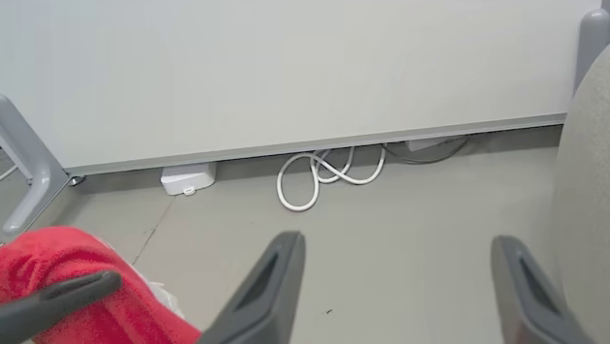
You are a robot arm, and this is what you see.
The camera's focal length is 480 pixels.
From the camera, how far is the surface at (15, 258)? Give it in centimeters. 21 cm
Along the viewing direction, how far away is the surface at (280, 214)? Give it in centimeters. 83 cm
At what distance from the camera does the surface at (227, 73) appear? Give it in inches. 31 in
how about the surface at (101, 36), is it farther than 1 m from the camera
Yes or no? no
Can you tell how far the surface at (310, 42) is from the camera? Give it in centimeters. 72 cm
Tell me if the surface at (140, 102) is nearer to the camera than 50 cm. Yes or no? no
